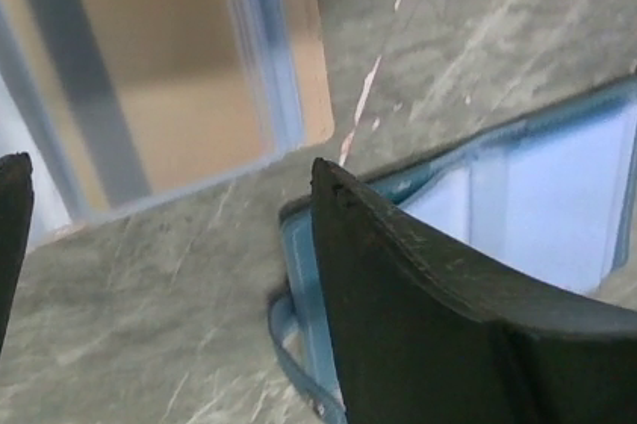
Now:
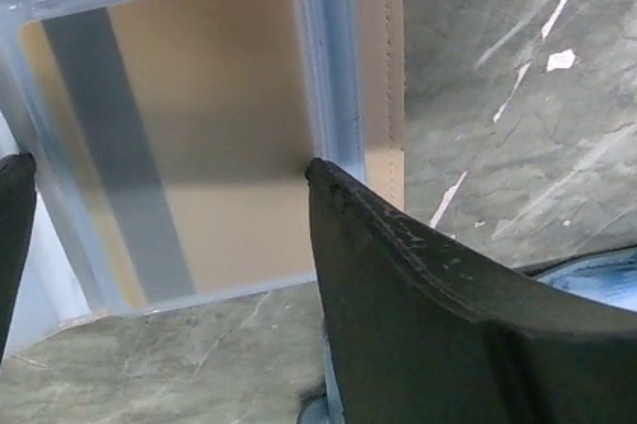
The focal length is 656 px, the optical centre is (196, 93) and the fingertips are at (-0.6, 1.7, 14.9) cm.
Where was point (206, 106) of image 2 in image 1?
[145, 7]
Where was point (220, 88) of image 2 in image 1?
out of view
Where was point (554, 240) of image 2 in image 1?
[460, 117]
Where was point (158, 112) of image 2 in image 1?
[103, 15]
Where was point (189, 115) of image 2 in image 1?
[131, 16]
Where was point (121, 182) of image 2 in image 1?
[81, 90]
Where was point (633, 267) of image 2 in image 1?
[526, 134]
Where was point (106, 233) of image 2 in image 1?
[71, 142]
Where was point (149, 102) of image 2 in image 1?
[95, 5]
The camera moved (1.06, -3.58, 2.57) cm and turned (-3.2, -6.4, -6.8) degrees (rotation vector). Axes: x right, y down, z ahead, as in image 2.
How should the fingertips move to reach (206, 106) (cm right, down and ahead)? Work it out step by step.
Match in image 1: (145, 7)
Lens distortion: small
Without the rotation = (145, 7) rotated by (3.2, 6.4, 6.8) degrees = (231, -32)
Shift in y = -32 - 106 = -138 px
Pixels from centre = -32 - 93 = -125 px
Depth = (focal length * move down - pixels from centre * move ahead) / shift = (656 * (-3.58) - (-125) * 2.57) / (-138) = (-2348.48 - (-321.25)) / (-138) = -2027.23 / (-138) = 14.7 cm
Right of the camera = (x - centre x) * depth / focal length = (206 - 196) * 14.7 / 656 = 0.2 cm
Down from the camera = (y - centre y) * depth / focal length = (106 - 93) * 14.7 / 656 = 0.3 cm
Offset = (right, down, depth) - fingertips = (0.2, 0.3, 14.7) - (-0.6, 1.7, 14.9) = (0.8, -1.4, -0.2) cm
Between the fingers? maybe
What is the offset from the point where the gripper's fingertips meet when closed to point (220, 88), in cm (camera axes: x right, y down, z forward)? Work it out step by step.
Match in image 1: out of view, so can't triangulate
Depth ~ 14.3 cm
Right of the camera = (x - centre x) * depth / focal length = (220 - 196) * 14.3 / 656 = 0.5 cm
Down from the camera = (y - centre y) * depth / focal length = (88 - 93) * 14.3 / 656 = -0.1 cm
Offset = (right, down, depth) - fingertips = (0.5, -0.1, 14.3) - (-0.6, 1.7, 14.9) = (1.1, -1.8, -0.6) cm
Between the fingers? maybe
